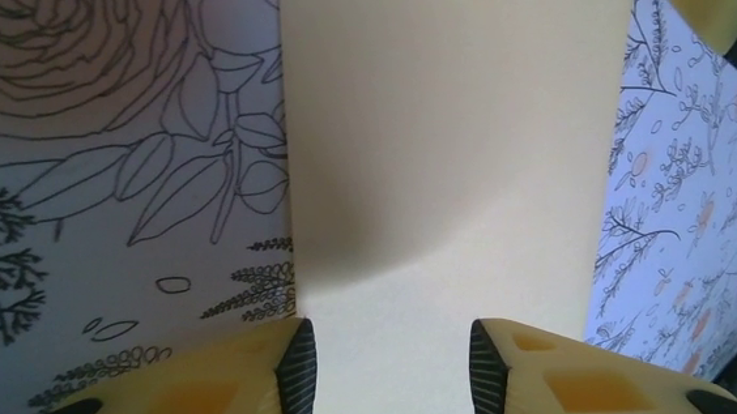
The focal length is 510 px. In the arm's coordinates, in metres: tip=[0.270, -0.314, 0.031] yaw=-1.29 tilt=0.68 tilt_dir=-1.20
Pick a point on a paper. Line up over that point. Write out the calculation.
Paper: at (697, 264)
Spot straight below the gripper: (345, 300)
Gap right in the picture ≈ 0.210 m
Gap up in the picture ≈ -0.084 m, after correcting for the viewing angle (in raw pixels, the point is above the landing spot)
Picture right, in the arm's axes = (cos(yaw), sin(yaw)) = (cos(-1.29), sin(-1.29)) = (0.277, -0.961)
Picture up, in the arm's axes = (-sin(yaw), cos(yaw)) = (0.961, 0.277)
Move = gap right * picture right + gap up * picture up = 0.210 * (0.277, -0.961) + (-0.084) * (0.961, 0.277) = (-0.023, -0.225) m
Target = tip + move = (0.270, -0.314) + (-0.023, -0.225) = (0.247, -0.539) m
Length of the move = sqrt((-0.023)^2 + (-0.225)^2) = 0.226 m
Lined up before moving (within 0.02 m)? 0.226 >= 0.02, so no
